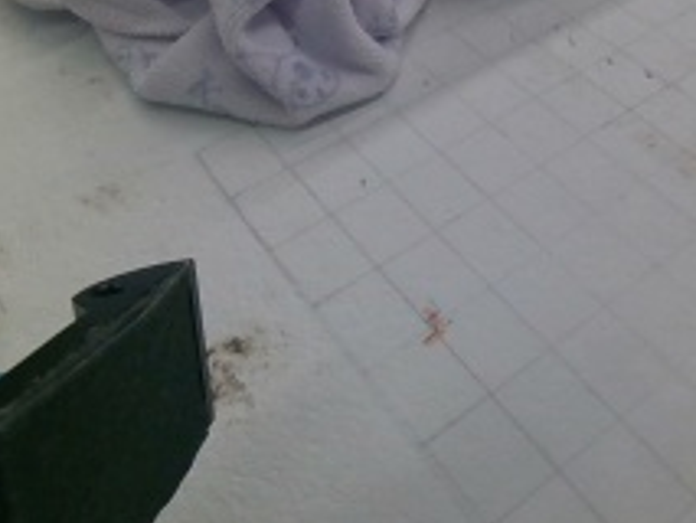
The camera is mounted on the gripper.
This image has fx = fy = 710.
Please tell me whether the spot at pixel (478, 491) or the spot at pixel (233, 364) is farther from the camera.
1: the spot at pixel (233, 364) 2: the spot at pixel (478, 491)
1
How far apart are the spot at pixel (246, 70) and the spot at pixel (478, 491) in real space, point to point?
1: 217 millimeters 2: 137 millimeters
2
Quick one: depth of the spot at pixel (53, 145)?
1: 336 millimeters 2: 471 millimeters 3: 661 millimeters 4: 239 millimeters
4
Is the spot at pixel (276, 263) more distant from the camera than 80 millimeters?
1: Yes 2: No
1
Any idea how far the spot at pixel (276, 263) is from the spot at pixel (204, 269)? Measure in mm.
19 millimeters
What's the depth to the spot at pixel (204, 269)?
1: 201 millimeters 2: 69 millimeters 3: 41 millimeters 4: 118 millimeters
1
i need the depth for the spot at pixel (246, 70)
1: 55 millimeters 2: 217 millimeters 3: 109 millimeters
2
